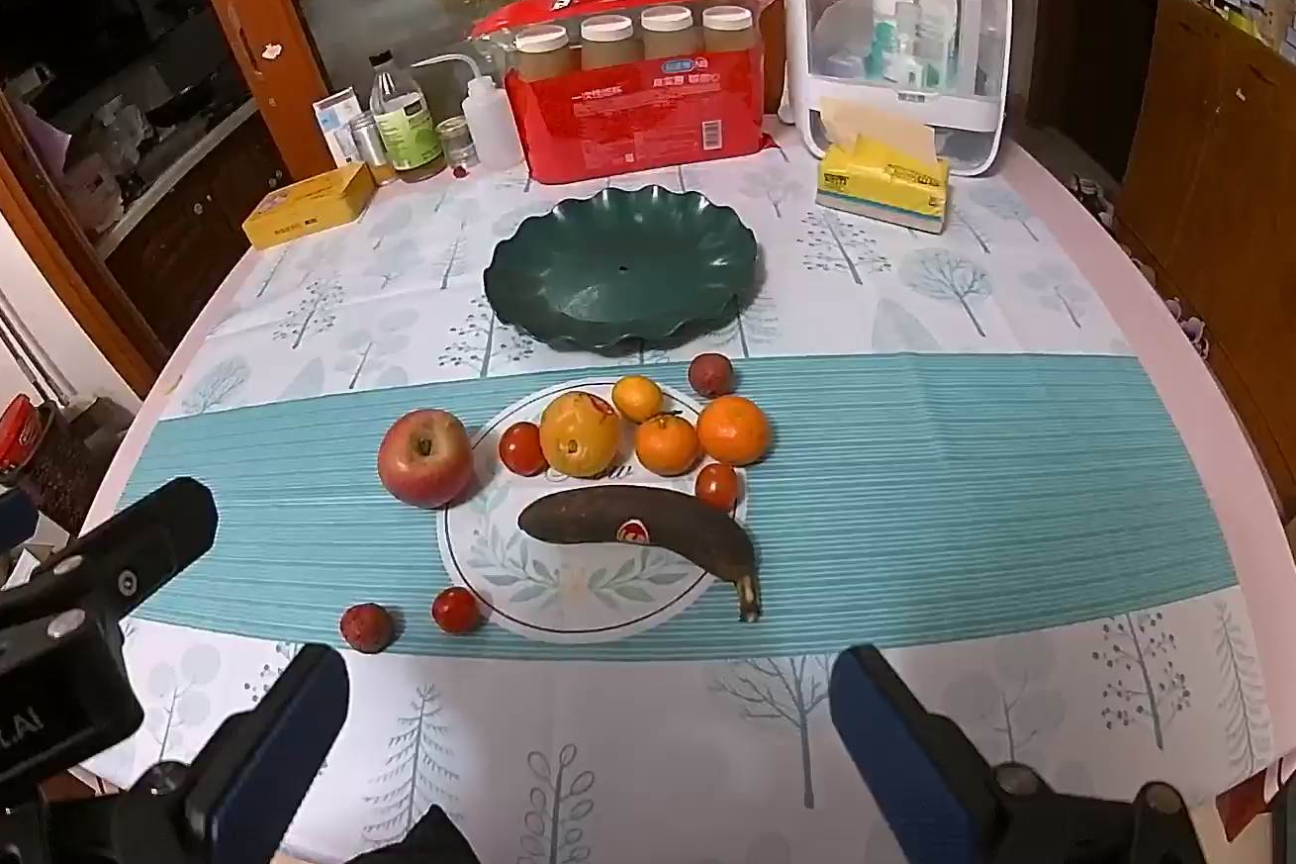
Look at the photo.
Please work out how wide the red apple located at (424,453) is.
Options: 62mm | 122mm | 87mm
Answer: 62mm
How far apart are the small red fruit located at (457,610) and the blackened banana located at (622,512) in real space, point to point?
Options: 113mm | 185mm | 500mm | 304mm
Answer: 113mm
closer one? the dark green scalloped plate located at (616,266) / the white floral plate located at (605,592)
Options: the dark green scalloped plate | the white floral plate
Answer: the white floral plate
